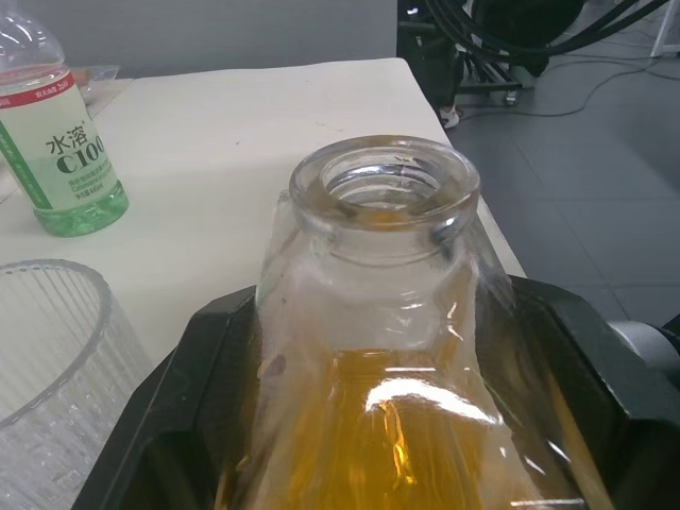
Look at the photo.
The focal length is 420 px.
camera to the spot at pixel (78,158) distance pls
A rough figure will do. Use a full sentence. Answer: Relative to the camera, the spot at pixel (78,158) sits at a depth of 11 inches.
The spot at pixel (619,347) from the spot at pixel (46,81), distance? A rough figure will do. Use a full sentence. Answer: The segment joining the spot at pixel (619,347) and the spot at pixel (46,81) has a length of 13 inches.
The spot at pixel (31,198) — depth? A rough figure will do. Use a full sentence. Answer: The camera is separated from the spot at pixel (31,198) by 11 inches.
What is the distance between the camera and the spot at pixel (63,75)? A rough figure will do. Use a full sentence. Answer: The distance between the lens and the spot at pixel (63,75) is 10 inches.
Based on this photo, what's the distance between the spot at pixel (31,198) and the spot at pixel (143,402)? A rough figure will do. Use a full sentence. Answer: The real-world distance between the spot at pixel (31,198) and the spot at pixel (143,402) is approximately 12 inches.
